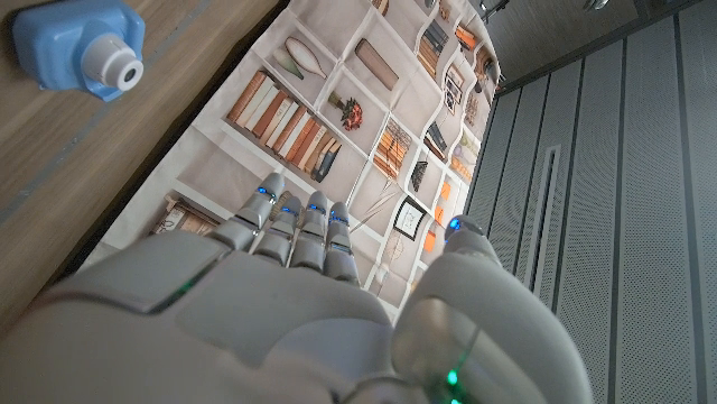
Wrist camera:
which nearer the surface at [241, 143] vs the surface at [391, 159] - the surface at [241, 143]
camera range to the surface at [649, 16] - 1.503 meters
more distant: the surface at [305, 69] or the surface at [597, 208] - the surface at [597, 208]
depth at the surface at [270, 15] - 0.633 meters
